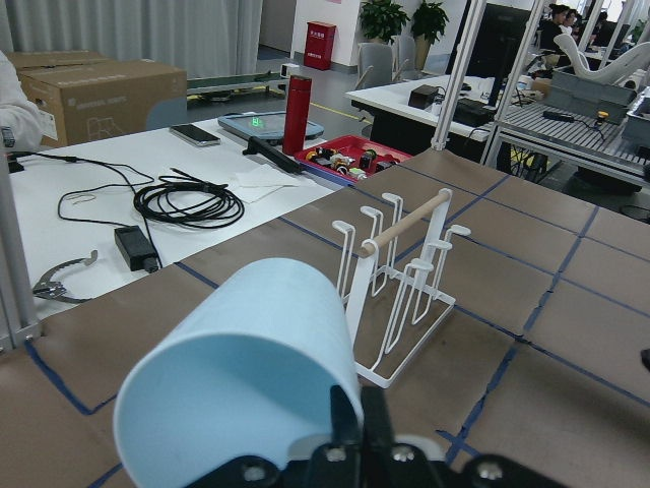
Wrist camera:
Relative to the camera, pixel (x=529, y=366) sits at a depth of 640 mm.
Between pixel (x=112, y=329) and pixel (x=475, y=176), the one that lies farther from the camera is pixel (x=475, y=176).
Pixel (x=21, y=188) lies at roughly 990 mm from the camera.
The distance from the camera to pixel (x=181, y=407) is 172 mm.
The photo places pixel (x=4, y=398) at a depth of 478 mm.
Between pixel (x=181, y=407) and pixel (x=475, y=176), the distance is 1192 mm.
